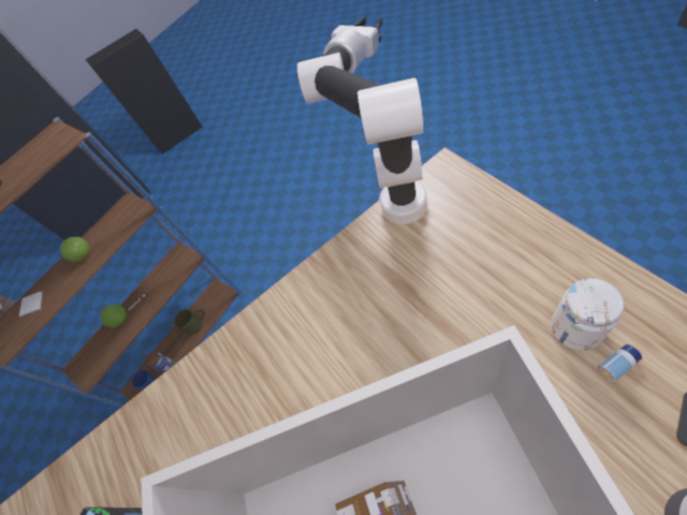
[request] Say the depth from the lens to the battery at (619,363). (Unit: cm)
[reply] 54.5 centimetres
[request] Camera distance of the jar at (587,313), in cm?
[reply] 51.6 centimetres
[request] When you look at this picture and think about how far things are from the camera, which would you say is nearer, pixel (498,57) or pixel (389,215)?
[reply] pixel (389,215)
